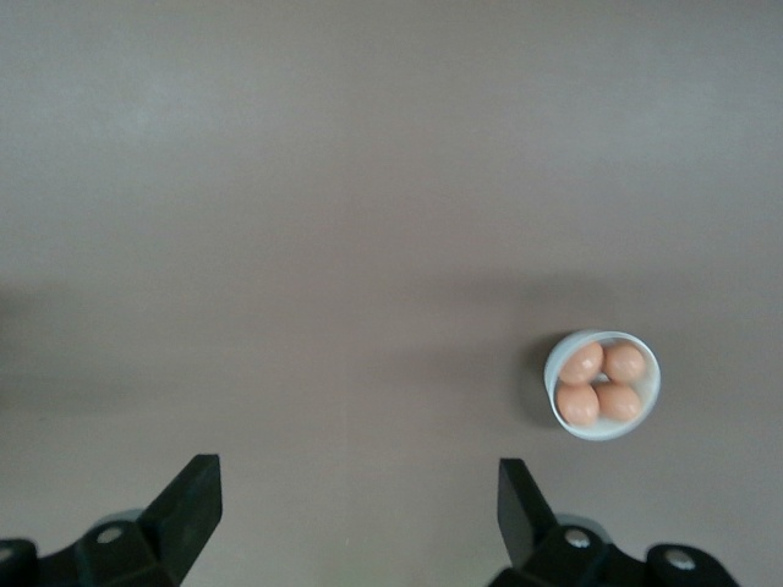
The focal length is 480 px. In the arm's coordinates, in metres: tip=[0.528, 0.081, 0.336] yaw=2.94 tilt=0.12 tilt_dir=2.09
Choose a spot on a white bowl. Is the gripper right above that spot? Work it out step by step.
White bowl: at (603, 383)
Spot straight below the gripper: (354, 286)
Gap right in the image ≈ 0.267 m
Gap up in the image ≈ -0.110 m
Image right, in the arm's axes = (cos(yaw), sin(yaw)) = (cos(2.94), sin(2.94)) = (-0.980, 0.200)
Image up, in the arm's axes = (-sin(yaw), cos(yaw)) = (-0.200, -0.980)
Move = gap right × image right + gap up × image up = 0.267 × (-0.980, 0.200) + (-0.110) × (-0.200, -0.980) = (-0.240, 0.161) m
Goal = tip + move = (0.528, 0.081) + (-0.240, 0.161) = (0.288, 0.242) m
Length of the move = √((-0.240)² + 0.161²) = 0.289 m
Lined up (within 0.02 m)? 0.289 ≥ 0.02, so no
